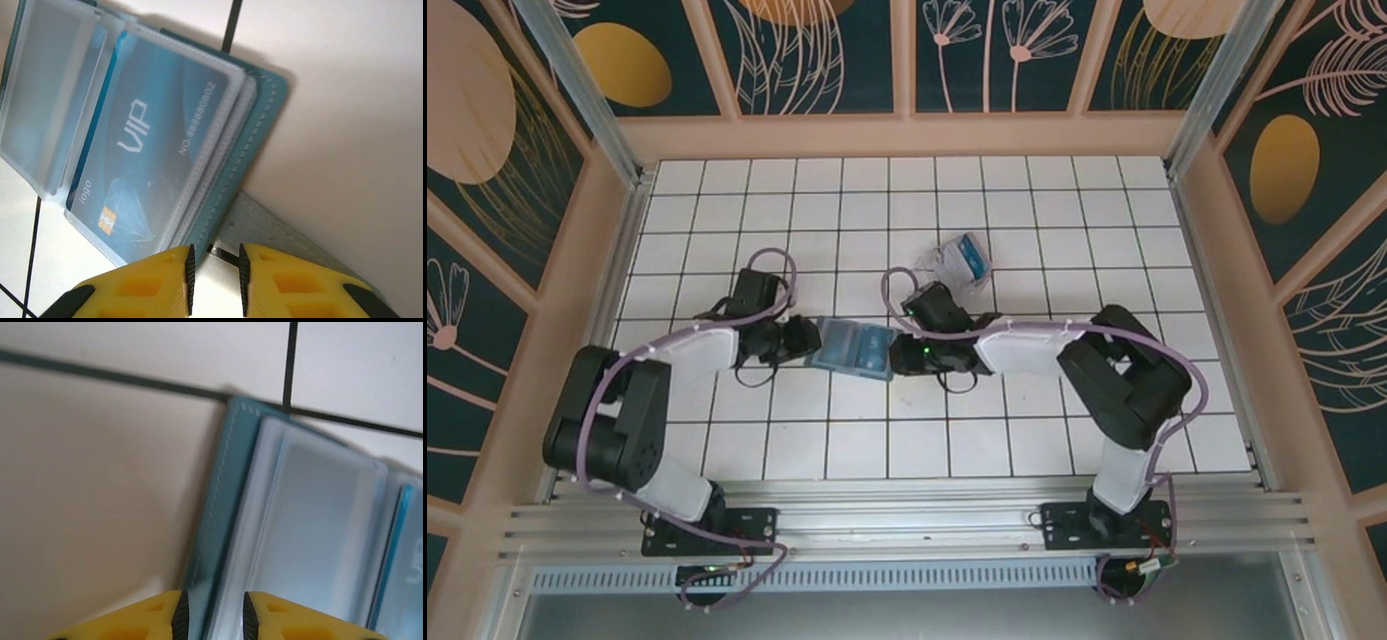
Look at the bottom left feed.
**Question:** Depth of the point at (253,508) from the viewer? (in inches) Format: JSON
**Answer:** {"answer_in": 4.3}

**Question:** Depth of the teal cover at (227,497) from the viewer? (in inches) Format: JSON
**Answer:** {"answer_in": 4.2}

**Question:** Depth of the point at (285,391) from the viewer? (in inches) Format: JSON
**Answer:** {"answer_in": 4.7}

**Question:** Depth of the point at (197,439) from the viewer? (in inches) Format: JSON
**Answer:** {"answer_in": 4.2}

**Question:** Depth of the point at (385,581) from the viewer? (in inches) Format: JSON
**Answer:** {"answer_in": 5.4}

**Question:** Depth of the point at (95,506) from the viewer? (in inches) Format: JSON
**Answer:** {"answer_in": 3.7}

